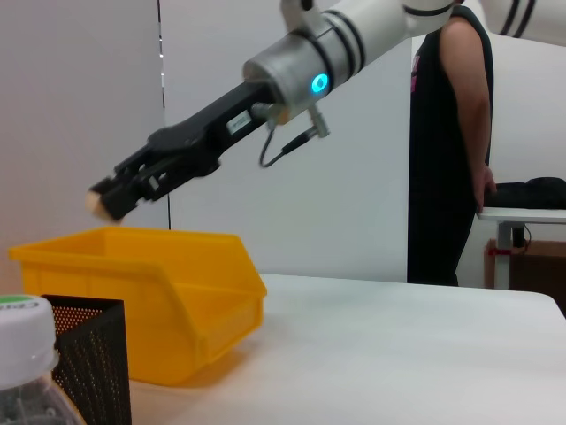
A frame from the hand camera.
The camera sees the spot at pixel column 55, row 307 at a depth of forty-one centimetres.
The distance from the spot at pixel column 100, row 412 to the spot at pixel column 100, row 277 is fifteen centimetres.
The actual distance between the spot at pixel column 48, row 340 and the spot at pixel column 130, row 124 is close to sixty-nine centimetres.
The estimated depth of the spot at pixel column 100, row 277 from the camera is fifty centimetres.
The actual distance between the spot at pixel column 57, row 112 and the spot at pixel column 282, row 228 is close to thirty-nine centimetres.
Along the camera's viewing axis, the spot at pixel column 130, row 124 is eighty-one centimetres out.
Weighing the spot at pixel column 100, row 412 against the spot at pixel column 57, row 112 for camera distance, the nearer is the spot at pixel column 100, row 412.
